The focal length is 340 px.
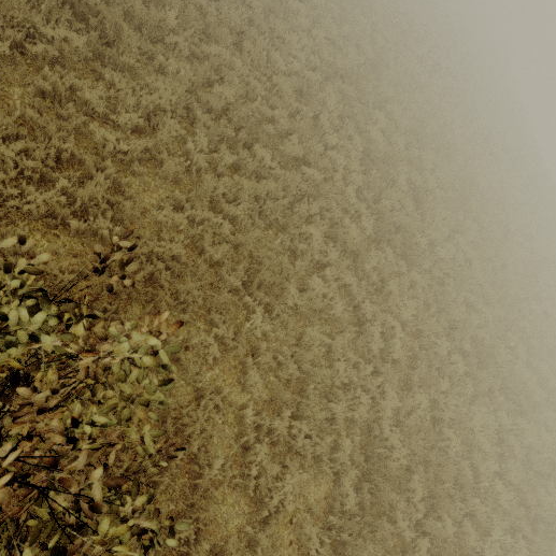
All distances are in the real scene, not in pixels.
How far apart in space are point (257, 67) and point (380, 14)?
13055 mm

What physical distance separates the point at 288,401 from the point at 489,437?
255 inches

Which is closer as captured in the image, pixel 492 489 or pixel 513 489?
pixel 492 489

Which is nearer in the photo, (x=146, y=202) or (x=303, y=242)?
(x=146, y=202)

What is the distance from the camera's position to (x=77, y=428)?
1.54 metres

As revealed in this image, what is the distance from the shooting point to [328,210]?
28.2 feet

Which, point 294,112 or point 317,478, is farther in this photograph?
point 294,112

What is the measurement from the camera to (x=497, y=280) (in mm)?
13475

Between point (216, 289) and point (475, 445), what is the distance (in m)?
7.45

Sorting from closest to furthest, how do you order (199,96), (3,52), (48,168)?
(48,168) < (3,52) < (199,96)

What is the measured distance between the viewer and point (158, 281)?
4918 mm

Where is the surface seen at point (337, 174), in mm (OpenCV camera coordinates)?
(1516, -2638, 8837)

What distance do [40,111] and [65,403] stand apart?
486cm

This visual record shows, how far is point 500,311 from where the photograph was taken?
12288 millimetres

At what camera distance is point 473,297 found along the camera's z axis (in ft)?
37.4

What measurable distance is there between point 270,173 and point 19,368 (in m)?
6.69

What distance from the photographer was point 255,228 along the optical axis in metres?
6.28

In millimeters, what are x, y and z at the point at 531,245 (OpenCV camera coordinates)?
(14047, -1769, 18997)

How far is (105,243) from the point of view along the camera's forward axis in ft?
16.3

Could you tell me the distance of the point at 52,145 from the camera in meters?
4.82

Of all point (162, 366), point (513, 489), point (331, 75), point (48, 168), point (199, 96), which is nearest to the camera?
point (162, 366)

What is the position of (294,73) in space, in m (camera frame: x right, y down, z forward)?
(0.49, -6.13, 10.40)

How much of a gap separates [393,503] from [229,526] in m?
3.14
